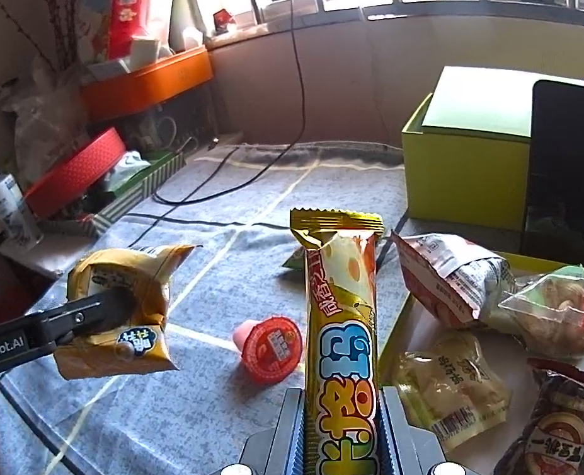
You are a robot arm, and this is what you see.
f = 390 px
Prompt: closer one? the spot at pixel x=126, y=54 / the spot at pixel x=190, y=382
Response: the spot at pixel x=190, y=382

Prompt: What's the depth to the spot at pixel x=237, y=452?
Response: 215 mm

Prompt: Can you tell if the spot at pixel x=455, y=264 is more than 400 mm away from the camera? Return a boolean.
Response: false

Prompt: Tell me the distance between the camera and the spot at pixel x=38, y=249.
Response: 635 mm

Prompt: Not the pixel distance, the real one: how far is the spot at pixel x=455, y=264 from the spot at pixel x=156, y=193?
Response: 517 mm

